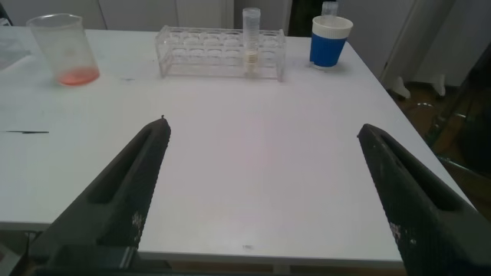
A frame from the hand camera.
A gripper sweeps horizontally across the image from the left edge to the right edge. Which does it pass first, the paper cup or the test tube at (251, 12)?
The test tube
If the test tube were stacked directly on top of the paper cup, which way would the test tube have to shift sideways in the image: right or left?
Right
